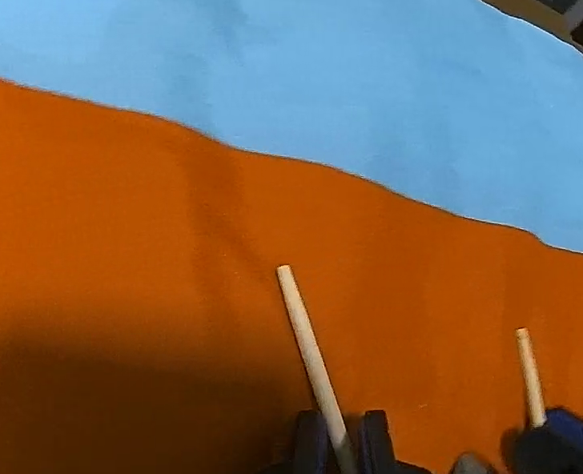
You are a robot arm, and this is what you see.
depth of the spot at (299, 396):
11.7cm
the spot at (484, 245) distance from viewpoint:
16.8cm
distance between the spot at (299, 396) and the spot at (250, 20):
13.0cm
